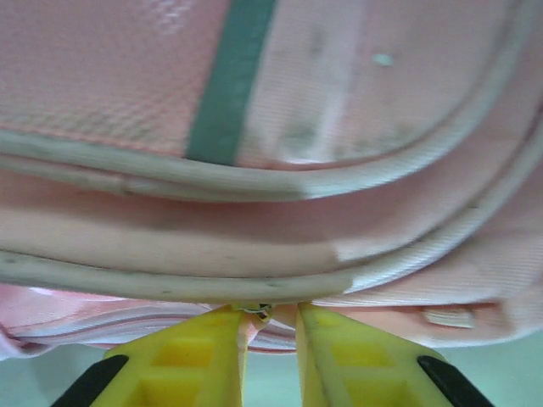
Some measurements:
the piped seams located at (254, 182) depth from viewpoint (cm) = 6.8
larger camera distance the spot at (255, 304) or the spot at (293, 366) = spot at (293, 366)
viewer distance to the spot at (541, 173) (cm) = 9.4
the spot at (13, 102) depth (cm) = 6.5
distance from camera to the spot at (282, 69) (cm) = 7.2
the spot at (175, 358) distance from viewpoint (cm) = 7.2
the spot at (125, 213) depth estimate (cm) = 7.5
